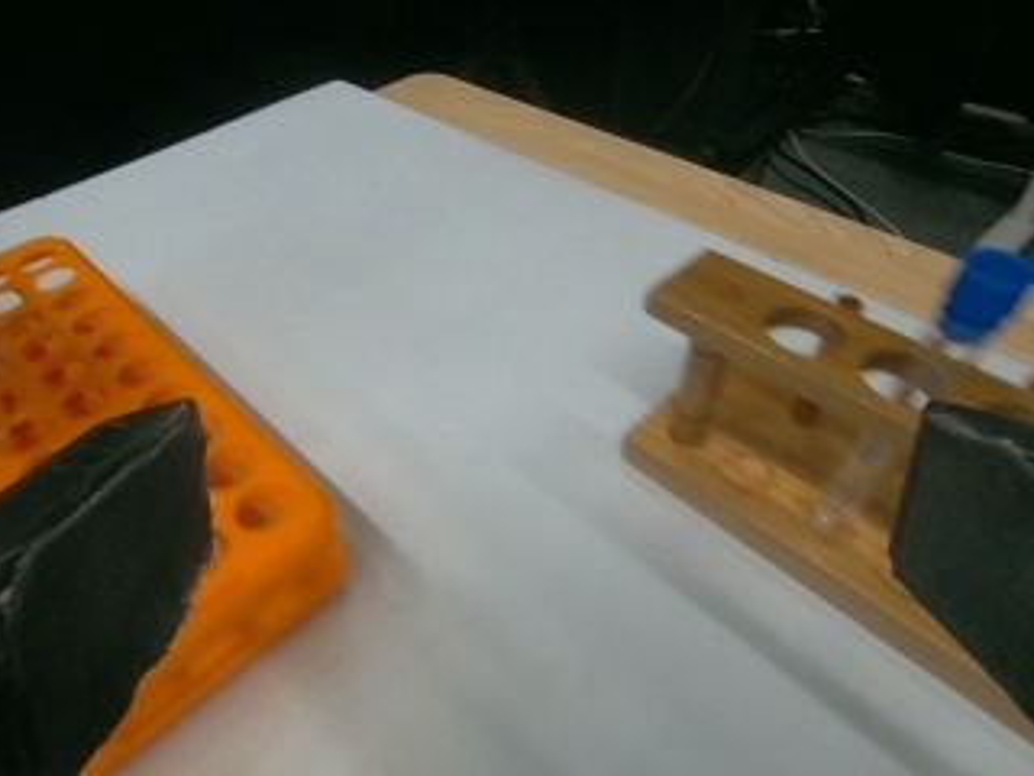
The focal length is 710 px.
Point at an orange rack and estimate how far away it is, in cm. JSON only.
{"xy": [92, 363], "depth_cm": 27.2}
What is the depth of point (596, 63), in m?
1.501
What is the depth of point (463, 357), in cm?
33.6
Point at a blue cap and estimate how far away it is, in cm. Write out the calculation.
Position in the image: (983, 295)
Endpoints: (960, 270), (1005, 316)
Apparent size = sqrt((1005 - 960)**2 + (316 - 270)**2) = 64 px
Physical size ~ 1.5 cm
Depth = focal length * physical size / apparent size = 710 * 1.5 / 64 = 16.6 cm
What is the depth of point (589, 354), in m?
0.333
